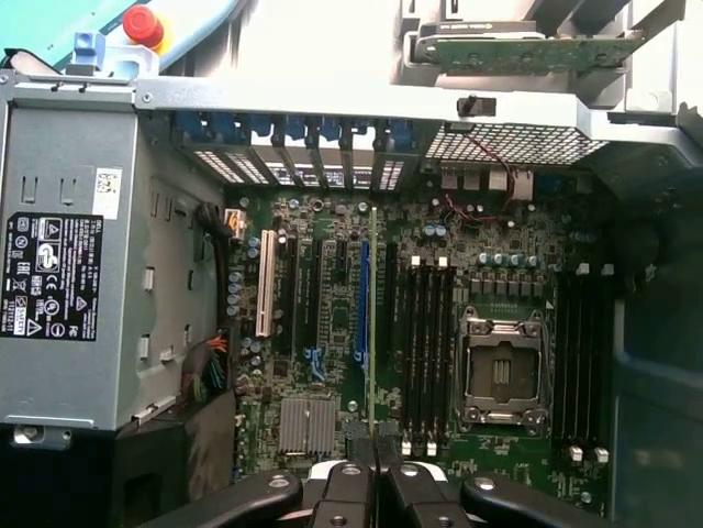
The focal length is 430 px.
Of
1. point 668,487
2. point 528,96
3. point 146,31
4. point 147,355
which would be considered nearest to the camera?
point 528,96

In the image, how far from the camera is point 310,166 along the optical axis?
0.301 meters

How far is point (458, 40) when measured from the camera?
0.310 m

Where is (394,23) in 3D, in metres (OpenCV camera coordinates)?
(0.040, -0.221, 0.387)

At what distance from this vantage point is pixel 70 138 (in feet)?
0.728

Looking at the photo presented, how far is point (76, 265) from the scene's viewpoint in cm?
21.9

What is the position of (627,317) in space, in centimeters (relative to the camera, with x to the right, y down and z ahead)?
(22.5, 3.9, 34.7)

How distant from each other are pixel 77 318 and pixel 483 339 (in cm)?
28.3

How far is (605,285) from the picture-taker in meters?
0.357

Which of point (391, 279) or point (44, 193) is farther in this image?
point (391, 279)

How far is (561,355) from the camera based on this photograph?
356 millimetres

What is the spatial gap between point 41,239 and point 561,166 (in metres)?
0.347

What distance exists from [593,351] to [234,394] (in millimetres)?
300

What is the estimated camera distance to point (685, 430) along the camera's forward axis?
276 mm

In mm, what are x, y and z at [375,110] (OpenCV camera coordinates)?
(12, -79, 216)

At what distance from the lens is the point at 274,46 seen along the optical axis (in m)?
0.390

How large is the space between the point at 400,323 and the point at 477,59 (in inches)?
8.60

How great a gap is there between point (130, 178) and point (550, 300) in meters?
0.322

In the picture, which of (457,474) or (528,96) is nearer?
(528,96)

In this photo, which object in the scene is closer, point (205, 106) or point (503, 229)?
point (205, 106)

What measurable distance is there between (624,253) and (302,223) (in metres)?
0.264

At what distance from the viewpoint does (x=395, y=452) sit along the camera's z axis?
0.426 ft

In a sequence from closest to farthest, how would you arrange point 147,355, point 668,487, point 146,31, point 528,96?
point 528,96, point 147,355, point 668,487, point 146,31
